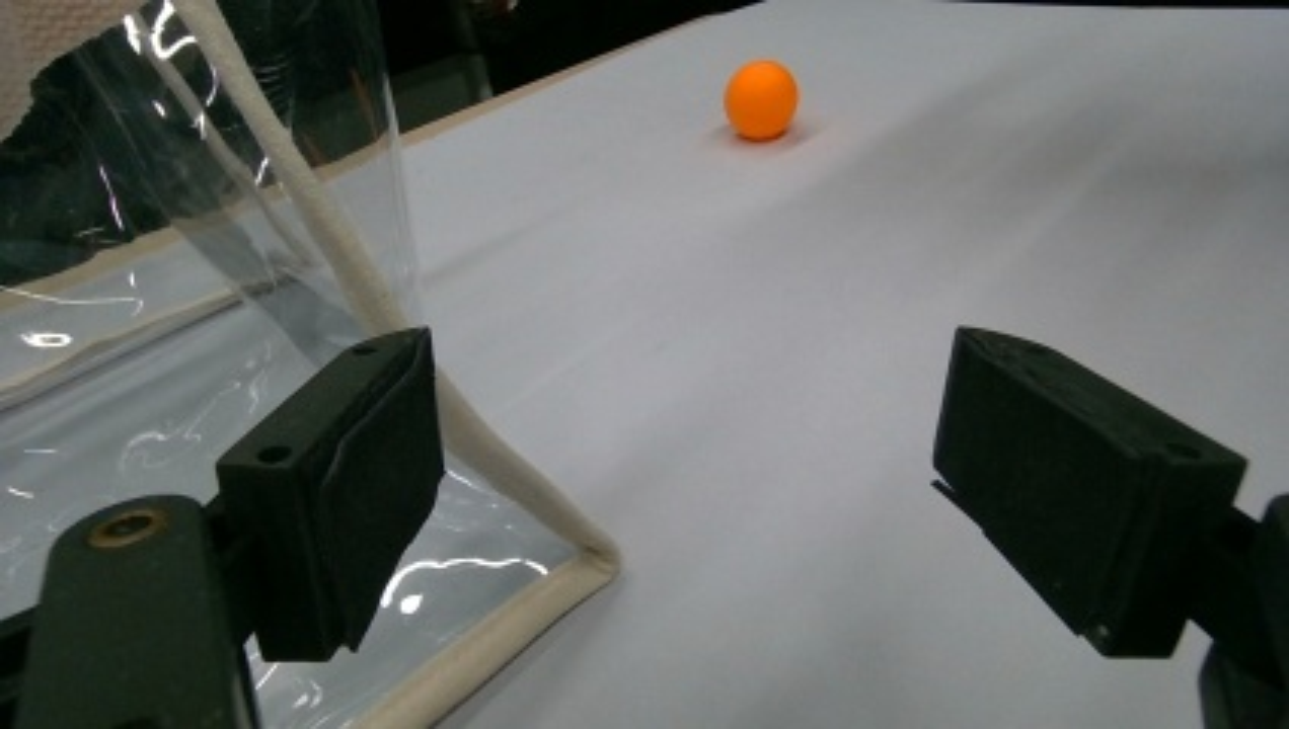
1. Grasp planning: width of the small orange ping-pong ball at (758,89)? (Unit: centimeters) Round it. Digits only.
4
